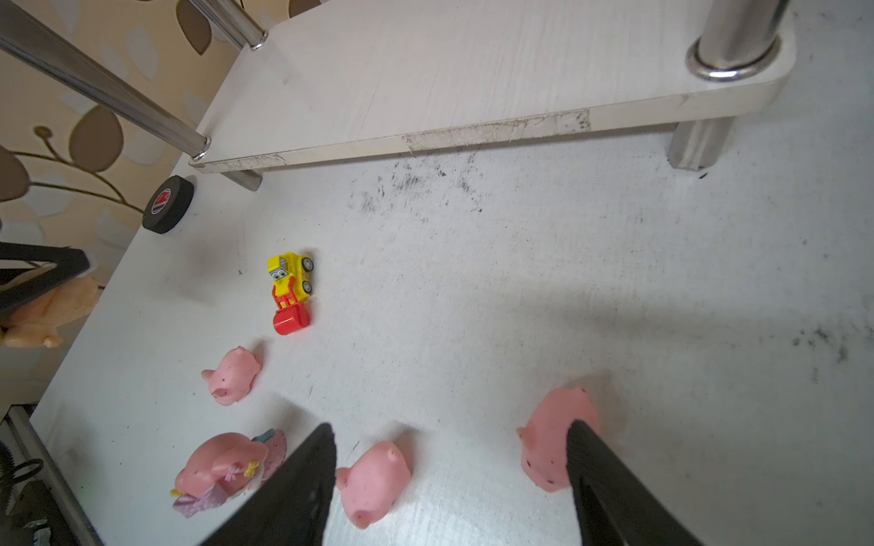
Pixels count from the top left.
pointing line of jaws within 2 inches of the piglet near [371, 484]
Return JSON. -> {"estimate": false}
